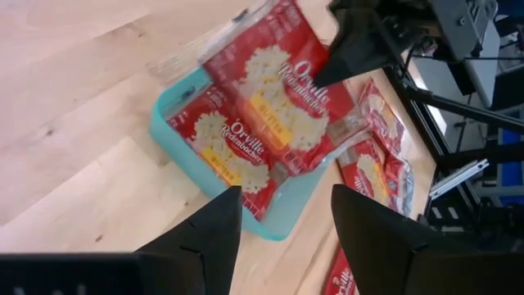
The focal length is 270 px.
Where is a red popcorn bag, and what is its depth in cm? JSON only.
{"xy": [215, 132], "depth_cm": 30.8}
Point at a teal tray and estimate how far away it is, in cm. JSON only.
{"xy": [273, 229], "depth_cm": 29.5}
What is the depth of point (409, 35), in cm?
22.2
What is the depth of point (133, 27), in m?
0.286
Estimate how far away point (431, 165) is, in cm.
67.8
